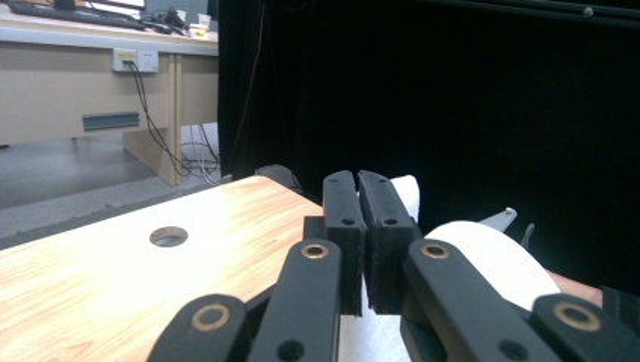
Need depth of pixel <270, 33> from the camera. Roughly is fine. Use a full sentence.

Relative to the camera, pixel <270, 33> sits at a depth of 4 feet.

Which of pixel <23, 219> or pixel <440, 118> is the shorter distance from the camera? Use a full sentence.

Of pixel <23, 219> and pixel <440, 118>, the lower depth value goes to pixel <440, 118>.

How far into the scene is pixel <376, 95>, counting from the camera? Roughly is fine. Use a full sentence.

The distance from the camera to pixel <376, 95> is 4 feet.

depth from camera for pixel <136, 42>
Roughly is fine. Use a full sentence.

The camera sees pixel <136, 42> at a depth of 4 feet.

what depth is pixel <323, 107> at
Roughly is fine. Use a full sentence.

From where the picture was taken, pixel <323, 107> is about 5 feet away.

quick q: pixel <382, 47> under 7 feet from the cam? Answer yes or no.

yes

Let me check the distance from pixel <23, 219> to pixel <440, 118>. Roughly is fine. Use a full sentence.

Pixel <23, 219> and pixel <440, 118> are 5 feet apart.

